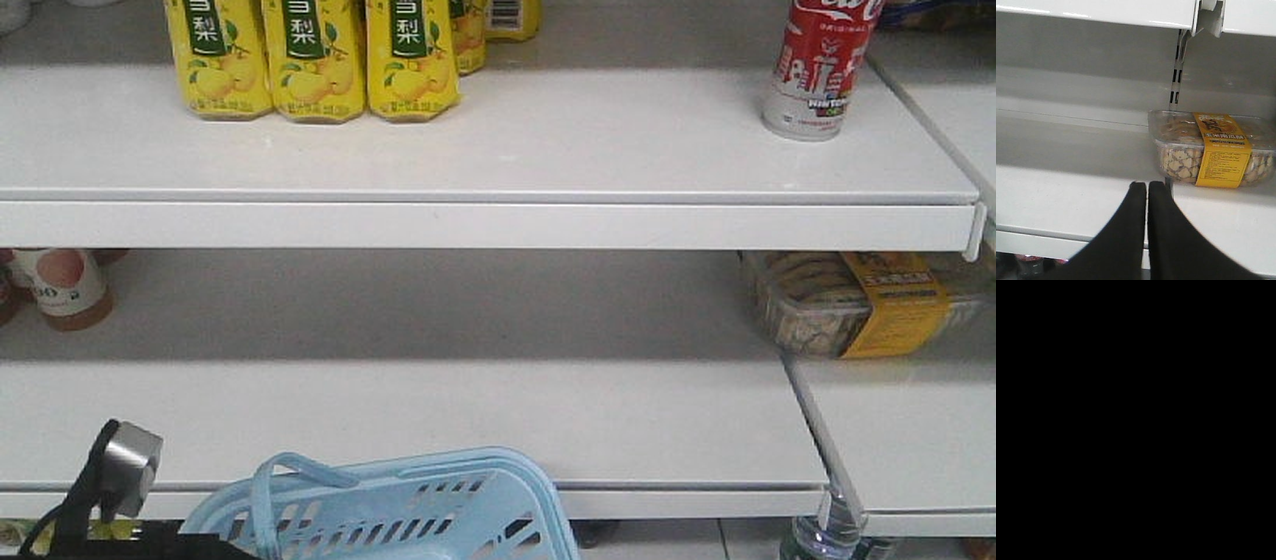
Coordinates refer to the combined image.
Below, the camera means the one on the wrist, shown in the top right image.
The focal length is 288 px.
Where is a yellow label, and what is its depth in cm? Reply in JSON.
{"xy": [1217, 149], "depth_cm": 44.9}
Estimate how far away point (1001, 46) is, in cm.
64.2
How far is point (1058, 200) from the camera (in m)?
0.441
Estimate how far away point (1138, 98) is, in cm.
66.2
